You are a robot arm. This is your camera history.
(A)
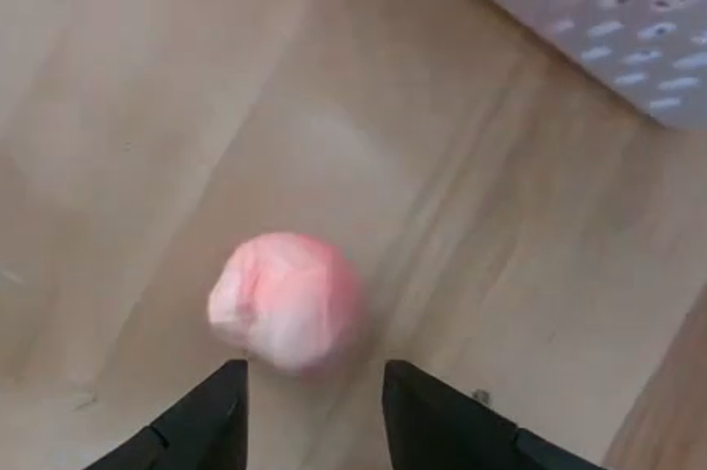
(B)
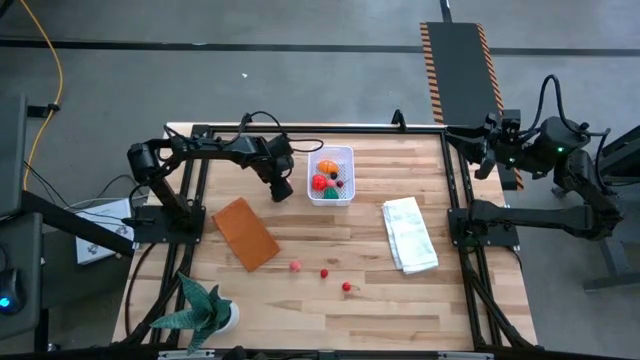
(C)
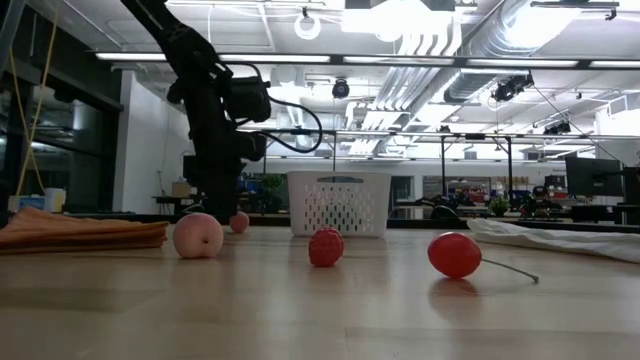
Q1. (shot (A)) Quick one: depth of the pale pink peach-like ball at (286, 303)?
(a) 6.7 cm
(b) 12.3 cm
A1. b

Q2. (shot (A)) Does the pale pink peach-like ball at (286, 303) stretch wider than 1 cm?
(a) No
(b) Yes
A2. b

